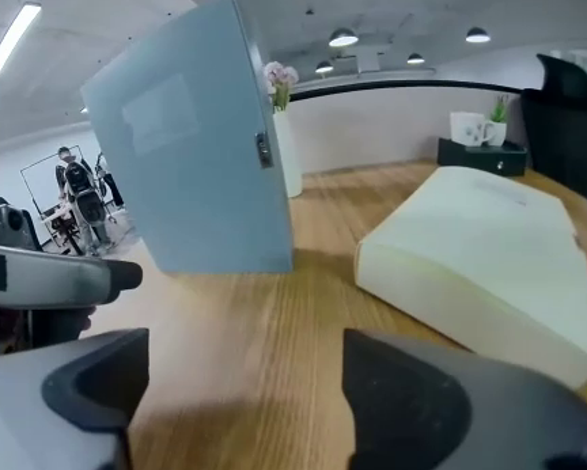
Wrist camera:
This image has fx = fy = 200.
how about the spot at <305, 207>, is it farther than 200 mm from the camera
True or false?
true
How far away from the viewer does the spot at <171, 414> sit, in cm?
around 12 cm
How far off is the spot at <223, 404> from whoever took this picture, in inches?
around 5 in
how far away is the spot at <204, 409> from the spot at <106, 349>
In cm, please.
around 14 cm
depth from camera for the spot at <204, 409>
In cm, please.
around 13 cm
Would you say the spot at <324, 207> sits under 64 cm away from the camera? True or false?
true
